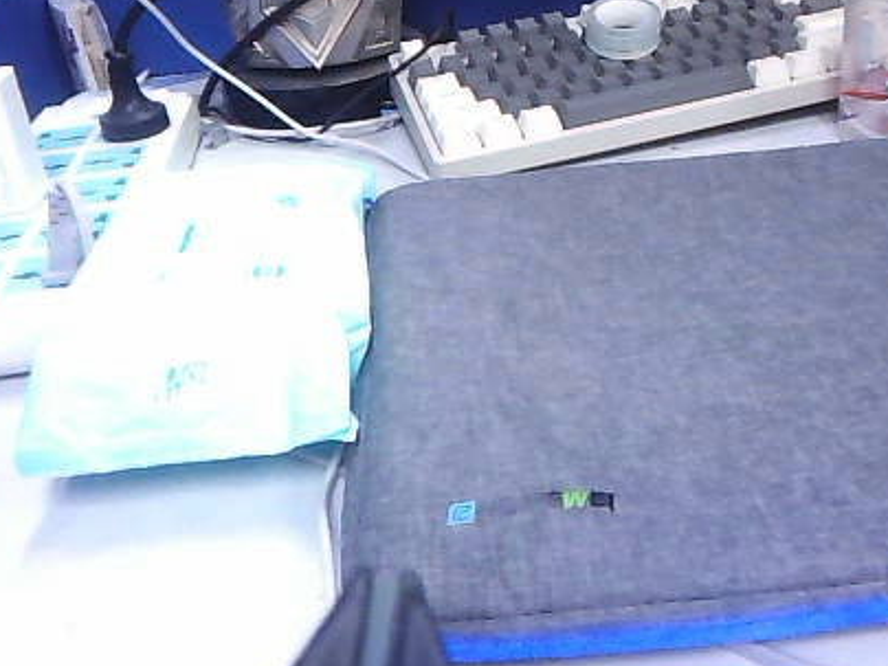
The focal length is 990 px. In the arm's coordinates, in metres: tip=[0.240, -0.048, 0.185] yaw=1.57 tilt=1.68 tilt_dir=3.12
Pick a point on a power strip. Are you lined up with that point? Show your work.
Power strip: pixel (3, 273)
Going straight down, the gripper lands: below the image
Gap right in the image ≈ -0.220 m
Gap up in the image ≈ 0.323 m
Image right, in the arm's axes = (cos(yaw), sin(yaw)) = (cos(1.57), sin(1.57)) = (0.001, 1.000)
Image up, in the arm's axes = (-sin(yaw), cos(yaw)) = (-1.000, 0.001)
Move = gap right × image right + gap up × image up = -0.220 × (0.001, 1.000) + 0.323 × (-1.000, 0.001) = (-0.323, -0.220) m
Goal = tip + move = (0.240, -0.048) + (-0.323, -0.220) = (-0.083, -0.268) m
Length of the move = √((-0.323)² + (-0.220)²) = 0.391 m
Lined up (within 0.02 m)? 0.391 ≥ 0.02, so no
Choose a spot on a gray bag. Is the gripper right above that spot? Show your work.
Gray bag: pixel (794, 359)
Going straight down, the gripper lands: below the image
Gap right in the image ≈ 0.103 m
Gap up in the image ≈ 0.234 m
Image right, in the arm's axes = (cos(yaw), sin(yaw)) = (cos(1.57), sin(1.57)) = (0.001, 1.000)
Image up, in the arm's axes = (-sin(yaw), cos(yaw)) = (-1.000, 0.001)
Move = gap right × image right + gap up × image up = 0.103 × (0.001, 1.000) + 0.234 × (-1.000, 0.001) = (-0.234, 0.103) m
Goal = tip + move = (0.240, -0.048) + (-0.234, 0.103) = (0.006, 0.055) m
Length of the move = √((-0.234)² + 0.103²) = 0.256 m
Lined up (within 0.02 m)? 0.256 ≥ 0.02, so no
